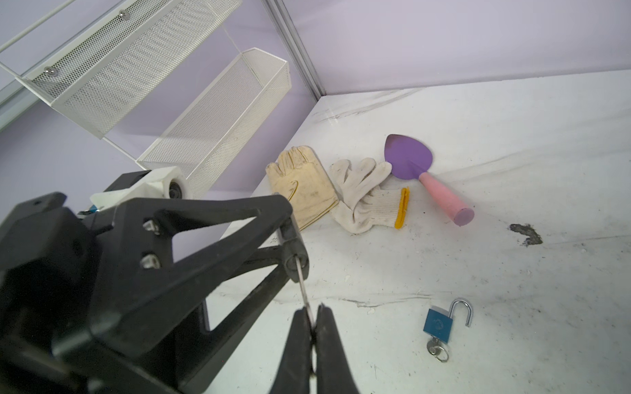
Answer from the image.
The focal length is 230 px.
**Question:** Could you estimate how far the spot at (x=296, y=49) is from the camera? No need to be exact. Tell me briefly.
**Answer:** The distance between the lens and the spot at (x=296, y=49) is 64 centimetres.

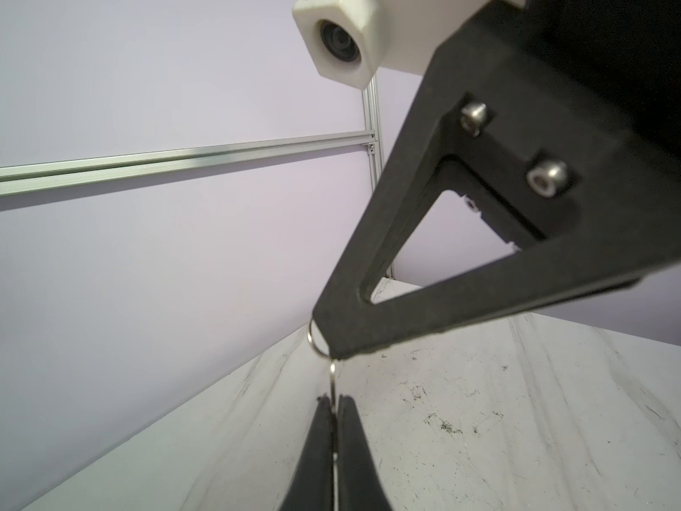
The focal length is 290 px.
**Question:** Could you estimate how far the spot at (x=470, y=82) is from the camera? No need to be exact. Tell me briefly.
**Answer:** The distance between the lens and the spot at (x=470, y=82) is 7 centimetres.

